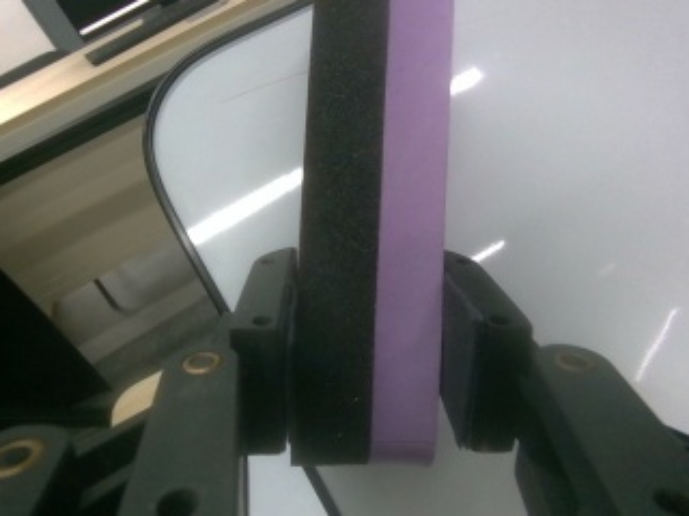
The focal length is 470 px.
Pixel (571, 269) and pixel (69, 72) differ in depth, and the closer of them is pixel (571, 269).
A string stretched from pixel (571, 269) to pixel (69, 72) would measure 1461 millimeters.
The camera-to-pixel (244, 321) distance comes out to 75 millimeters.
